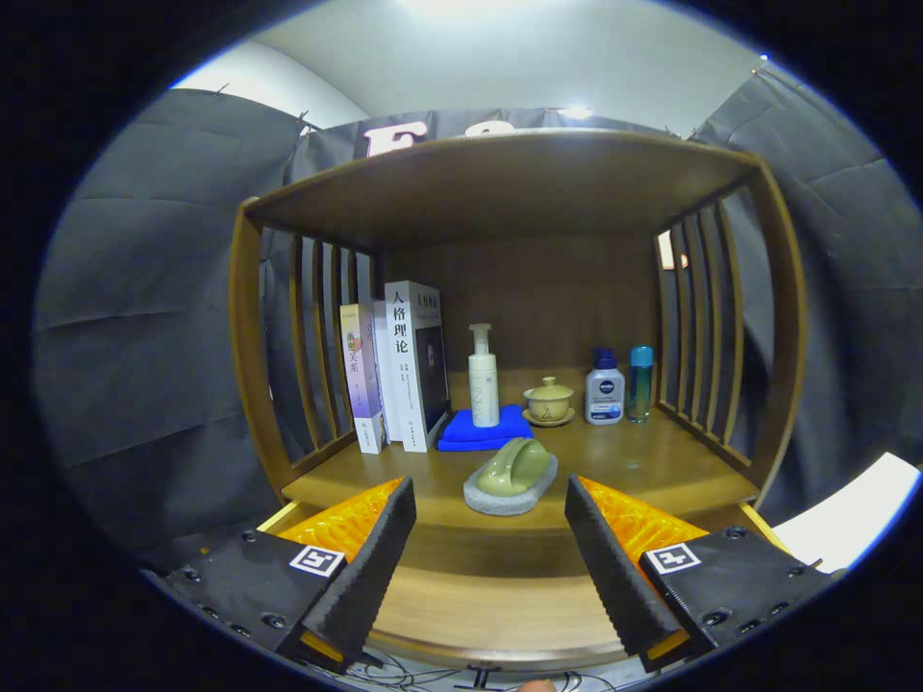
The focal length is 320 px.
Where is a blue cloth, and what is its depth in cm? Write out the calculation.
Pixel: (463, 438)
Edges: (443, 434), (529, 424)
Size in pixels = √((529 − 443)² + (434 − 424)²) = 87 px
Real size ≈ 12.4 cm
Depth = focal length × real size ÷ size in pixels = 320 × 12.4 ÷ 87 = 45.6 cm
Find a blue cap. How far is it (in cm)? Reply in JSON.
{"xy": [643, 354], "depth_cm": 44.8}
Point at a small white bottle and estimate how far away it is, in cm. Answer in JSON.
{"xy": [485, 395], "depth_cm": 46.9}
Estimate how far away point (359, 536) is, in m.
0.084
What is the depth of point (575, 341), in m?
0.552
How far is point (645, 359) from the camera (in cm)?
44.8
